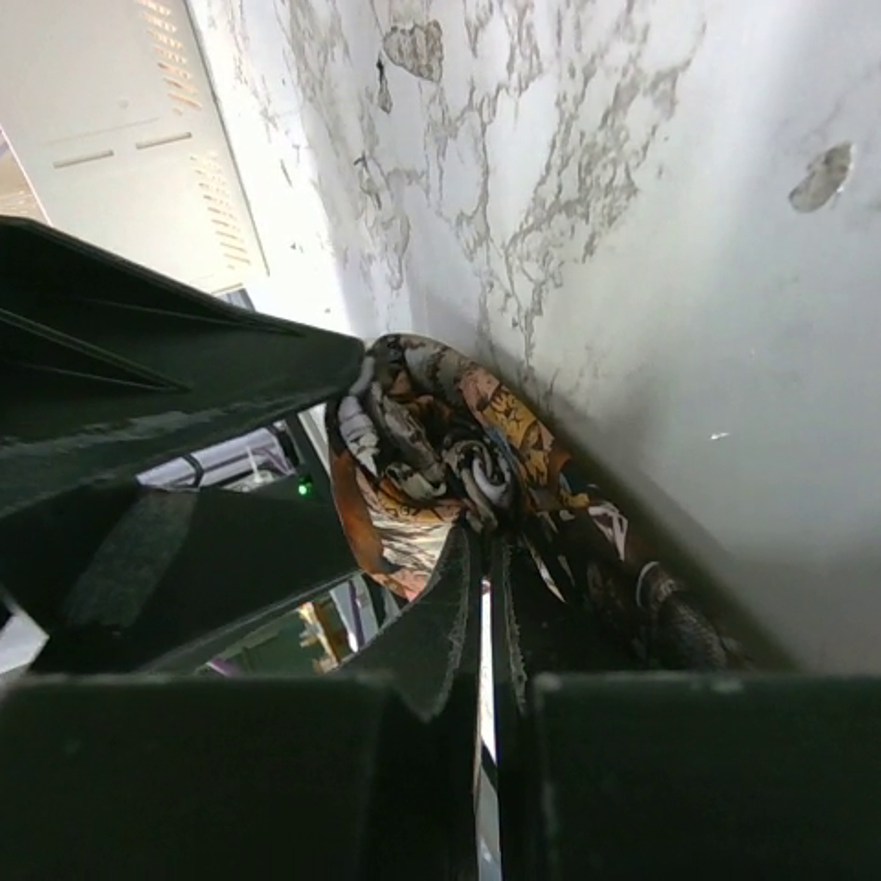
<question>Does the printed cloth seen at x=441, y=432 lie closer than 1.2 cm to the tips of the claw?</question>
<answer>No</answer>
